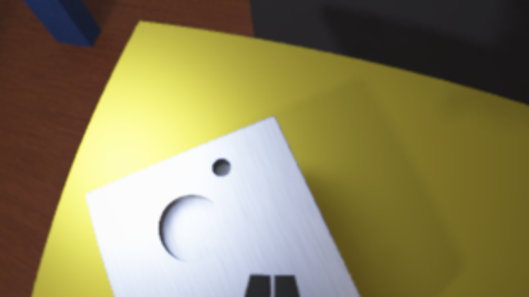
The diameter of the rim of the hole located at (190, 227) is 3.4 cm.
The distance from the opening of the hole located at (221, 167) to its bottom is 1.1 cm.
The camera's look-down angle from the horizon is 70°.
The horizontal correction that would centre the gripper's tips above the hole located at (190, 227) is 5.1 cm.
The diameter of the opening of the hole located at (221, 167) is 1.1 cm.
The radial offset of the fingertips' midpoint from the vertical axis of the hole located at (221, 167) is 6.5 cm.
